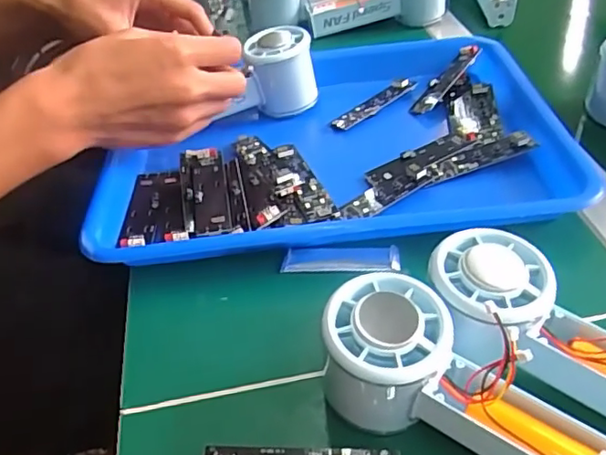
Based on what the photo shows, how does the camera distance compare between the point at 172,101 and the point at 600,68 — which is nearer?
the point at 172,101

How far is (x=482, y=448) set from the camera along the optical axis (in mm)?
267

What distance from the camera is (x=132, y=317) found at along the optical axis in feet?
1.187

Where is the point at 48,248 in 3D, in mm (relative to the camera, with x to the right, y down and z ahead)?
(-216, 17, 506)

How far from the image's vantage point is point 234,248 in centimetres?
37.3

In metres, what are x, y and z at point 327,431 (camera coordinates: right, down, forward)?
(0.012, 0.100, 0.293)

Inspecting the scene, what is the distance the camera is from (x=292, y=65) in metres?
0.480

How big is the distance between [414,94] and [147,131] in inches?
9.17

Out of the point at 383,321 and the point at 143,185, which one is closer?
the point at 383,321

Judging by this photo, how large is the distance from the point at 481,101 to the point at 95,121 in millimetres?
305

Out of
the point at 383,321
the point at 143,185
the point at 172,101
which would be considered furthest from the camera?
the point at 143,185

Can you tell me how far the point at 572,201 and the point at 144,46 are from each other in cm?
29.3

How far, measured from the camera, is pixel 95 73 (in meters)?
0.386

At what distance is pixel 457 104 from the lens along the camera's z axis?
1.640ft

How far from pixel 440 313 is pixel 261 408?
0.106 metres

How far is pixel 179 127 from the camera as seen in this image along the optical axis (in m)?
0.421

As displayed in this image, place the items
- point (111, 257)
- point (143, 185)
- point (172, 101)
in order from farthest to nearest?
point (143, 185), point (172, 101), point (111, 257)

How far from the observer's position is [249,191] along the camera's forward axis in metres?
0.427

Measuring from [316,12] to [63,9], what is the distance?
0.246 m

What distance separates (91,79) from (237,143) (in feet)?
0.414

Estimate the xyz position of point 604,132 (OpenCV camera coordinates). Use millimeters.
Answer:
(244, -77, 479)

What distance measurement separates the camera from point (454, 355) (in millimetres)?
270

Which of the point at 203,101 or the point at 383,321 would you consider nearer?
the point at 383,321
